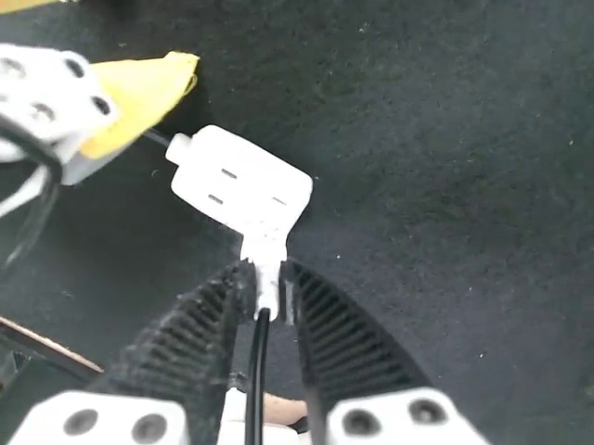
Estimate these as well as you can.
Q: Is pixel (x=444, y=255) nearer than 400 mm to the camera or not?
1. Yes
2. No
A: 1
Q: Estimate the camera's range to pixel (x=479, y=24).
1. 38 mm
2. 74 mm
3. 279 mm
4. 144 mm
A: 4
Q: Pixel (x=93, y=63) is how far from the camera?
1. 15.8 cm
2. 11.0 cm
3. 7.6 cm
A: 1
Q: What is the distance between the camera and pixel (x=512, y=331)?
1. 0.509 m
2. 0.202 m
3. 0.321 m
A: 2
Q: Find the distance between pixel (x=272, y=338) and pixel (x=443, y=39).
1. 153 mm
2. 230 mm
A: 1
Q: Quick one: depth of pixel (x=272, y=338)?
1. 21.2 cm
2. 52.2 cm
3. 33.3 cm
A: 1
